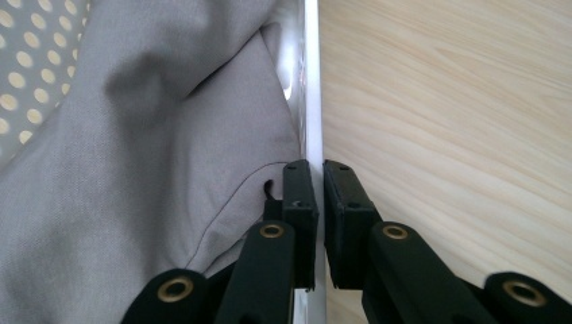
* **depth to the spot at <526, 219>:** 16.5 centimeters.
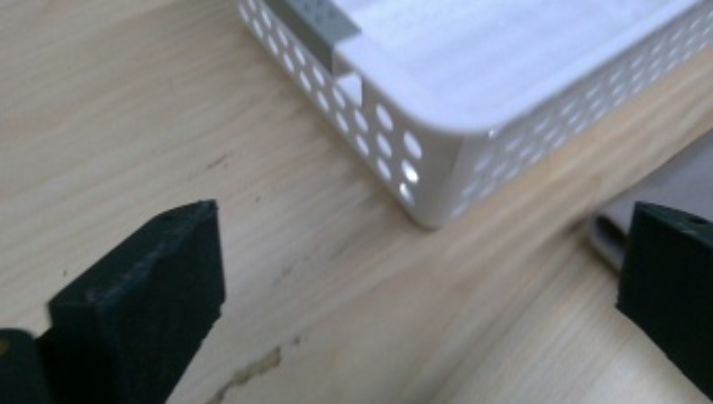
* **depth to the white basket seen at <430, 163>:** 13.4 centimeters.
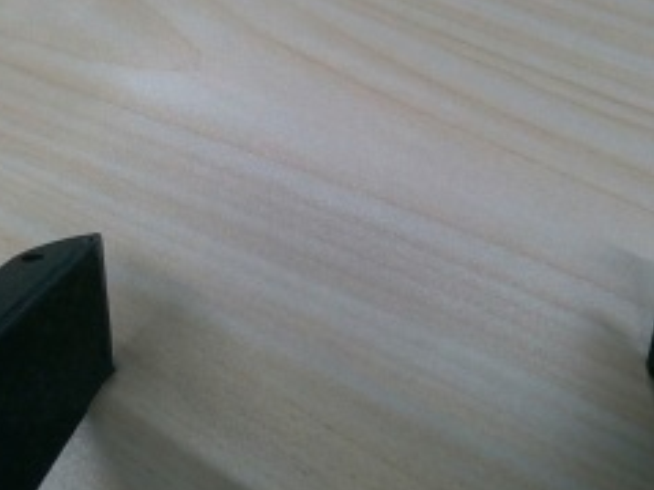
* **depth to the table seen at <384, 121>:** 11.9 centimeters.
